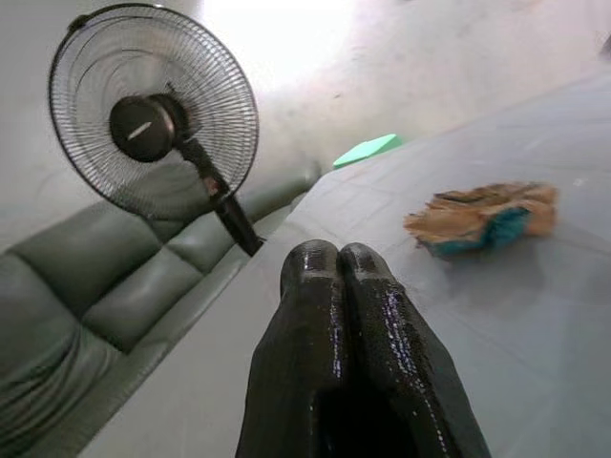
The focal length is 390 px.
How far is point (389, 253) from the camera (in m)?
0.419
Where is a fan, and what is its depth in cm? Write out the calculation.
Pixel: (151, 100)
Opposite edges: (50, 75), (255, 148)
Size in the image = sqrt((255 - 50)^2 + (148 - 75)^2) = 218 px
Actual size ≈ 40.5 cm
Depth = focal length * actual size / size in the image = 390 * 40.5 / 218 = 72.5 cm
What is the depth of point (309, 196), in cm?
79.6
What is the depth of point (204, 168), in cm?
87.0
